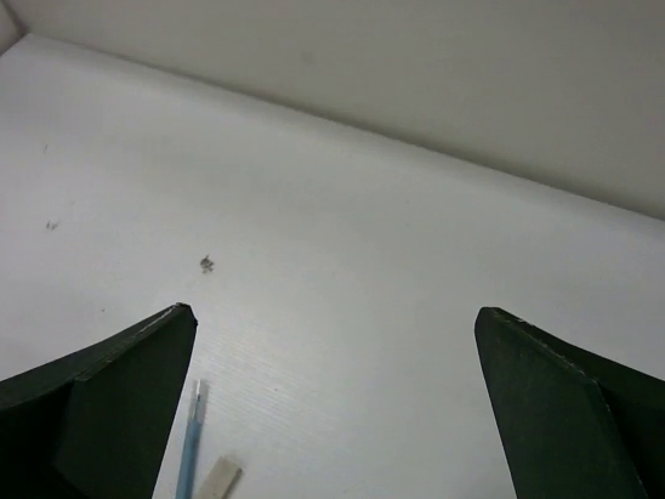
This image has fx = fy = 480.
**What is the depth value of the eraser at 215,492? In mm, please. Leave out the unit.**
399

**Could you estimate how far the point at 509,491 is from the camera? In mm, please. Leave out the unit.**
407

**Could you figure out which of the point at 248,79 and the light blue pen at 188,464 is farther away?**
point at 248,79

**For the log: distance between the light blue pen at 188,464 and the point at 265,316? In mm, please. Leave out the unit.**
154

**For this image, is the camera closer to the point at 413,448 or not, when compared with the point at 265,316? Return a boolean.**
true

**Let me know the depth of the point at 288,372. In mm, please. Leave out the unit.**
464

